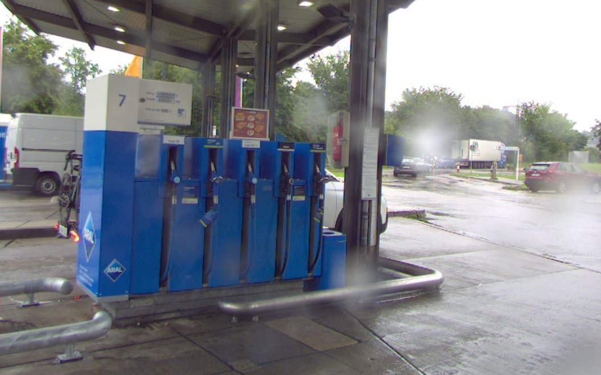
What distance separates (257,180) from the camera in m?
5.41

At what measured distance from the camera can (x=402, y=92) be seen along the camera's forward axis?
7780 cm

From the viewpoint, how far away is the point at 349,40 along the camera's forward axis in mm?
6339

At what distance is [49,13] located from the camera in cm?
1936

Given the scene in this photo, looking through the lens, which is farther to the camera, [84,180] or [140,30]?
[140,30]

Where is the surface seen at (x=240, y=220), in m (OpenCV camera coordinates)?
(-0.59, 0.31, 5.40)

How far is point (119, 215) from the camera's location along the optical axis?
4.59 metres

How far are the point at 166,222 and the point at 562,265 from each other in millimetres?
5573

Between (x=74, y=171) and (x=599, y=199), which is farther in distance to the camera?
(x=599, y=199)

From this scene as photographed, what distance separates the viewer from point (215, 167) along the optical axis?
16.7 feet

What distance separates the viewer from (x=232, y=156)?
17.5 feet

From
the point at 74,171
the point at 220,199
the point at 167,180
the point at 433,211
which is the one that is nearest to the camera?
the point at 74,171

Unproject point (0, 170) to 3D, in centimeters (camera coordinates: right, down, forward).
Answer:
(-1014, -55, 1840)

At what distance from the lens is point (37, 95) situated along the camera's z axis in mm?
40354

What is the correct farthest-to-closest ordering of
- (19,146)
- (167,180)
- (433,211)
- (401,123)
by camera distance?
(401,123) → (19,146) → (433,211) → (167,180)

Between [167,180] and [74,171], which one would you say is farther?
[167,180]

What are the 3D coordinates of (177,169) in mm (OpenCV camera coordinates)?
(-1181, -164, 5333)

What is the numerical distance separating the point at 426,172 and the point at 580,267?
50743 mm

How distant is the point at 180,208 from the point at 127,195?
1.61ft

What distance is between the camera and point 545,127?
8008cm

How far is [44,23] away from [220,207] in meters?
20.9

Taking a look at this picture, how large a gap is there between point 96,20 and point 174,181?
57.7ft

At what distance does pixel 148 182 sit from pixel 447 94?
78.1 m
